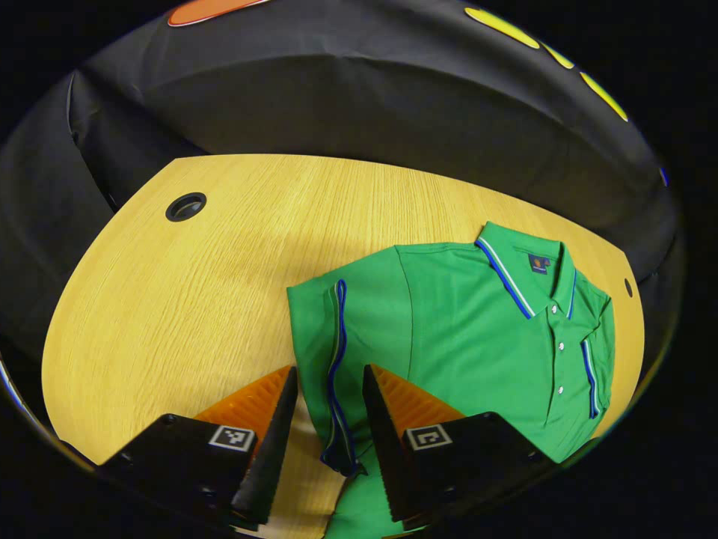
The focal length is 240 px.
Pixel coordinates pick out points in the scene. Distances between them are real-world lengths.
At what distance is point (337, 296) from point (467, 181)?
0.280 meters

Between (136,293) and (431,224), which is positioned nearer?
(136,293)

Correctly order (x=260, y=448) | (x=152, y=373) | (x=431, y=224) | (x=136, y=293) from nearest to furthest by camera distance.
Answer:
(x=260, y=448) → (x=152, y=373) → (x=136, y=293) → (x=431, y=224)

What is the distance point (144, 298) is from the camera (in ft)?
0.468

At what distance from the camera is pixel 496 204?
0.278 metres

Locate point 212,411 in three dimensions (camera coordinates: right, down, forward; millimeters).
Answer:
(-64, 73, 74)

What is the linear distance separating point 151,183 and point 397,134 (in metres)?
0.370

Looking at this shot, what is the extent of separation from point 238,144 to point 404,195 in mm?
252

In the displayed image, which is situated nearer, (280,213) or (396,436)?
(396,436)

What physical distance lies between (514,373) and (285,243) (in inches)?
8.91

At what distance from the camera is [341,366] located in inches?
5.44

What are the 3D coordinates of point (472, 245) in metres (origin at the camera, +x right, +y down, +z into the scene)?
(0.112, -0.027, 0.216)

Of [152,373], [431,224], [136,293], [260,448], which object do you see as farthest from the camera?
[431,224]

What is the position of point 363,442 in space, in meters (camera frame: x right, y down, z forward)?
(0.006, 0.118, 0.110)

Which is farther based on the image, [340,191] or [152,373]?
[340,191]

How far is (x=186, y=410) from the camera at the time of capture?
0.100 m

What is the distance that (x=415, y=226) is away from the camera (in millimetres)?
226

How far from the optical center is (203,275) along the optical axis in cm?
16.6

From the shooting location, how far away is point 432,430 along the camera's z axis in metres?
0.066

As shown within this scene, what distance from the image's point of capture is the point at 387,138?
26.5 cm

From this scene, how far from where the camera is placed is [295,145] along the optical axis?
0.923ft

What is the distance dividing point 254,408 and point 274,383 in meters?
0.028

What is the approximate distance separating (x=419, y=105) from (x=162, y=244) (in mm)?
335
